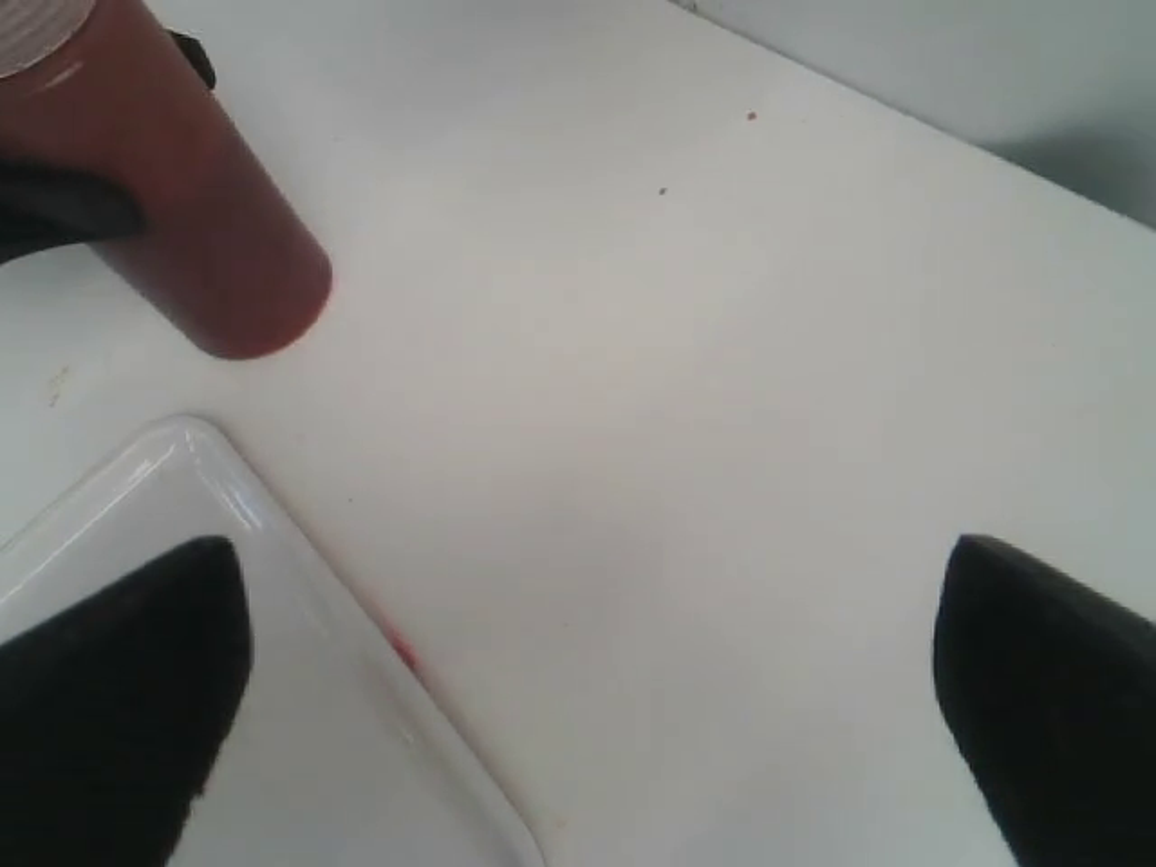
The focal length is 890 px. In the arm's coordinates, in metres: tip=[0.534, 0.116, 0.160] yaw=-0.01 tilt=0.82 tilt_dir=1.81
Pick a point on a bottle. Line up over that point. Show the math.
Bottle: pixel (190, 206)
Where the gripper would land: (717, 739)
Error right in the picture ≈ -0.169 m
Error up in the picture ≈ 0.173 m
Picture right, in the arm's axes = (cos(yaw), sin(yaw)) = (cos(-0.01), sin(-0.01)) = (1.000, -0.010)
Picture up, in the arm's axes = (-sin(yaw), cos(yaw)) = (0.010, 1.000)
Move = error right × picture right + error up × picture up = -0.169 × (1.000, -0.010) + 0.173 × (0.010, 1.000) = (-0.167, 0.175) m
Target = tip + move = (0.534, 0.116) + (-0.167, 0.175) = (0.367, 0.291) m
Distance to move = √((-0.167)² + 0.175²) = 0.242 m
Lined up before the move (within 0.02 m)? 0.242 ≥ 0.02, so no
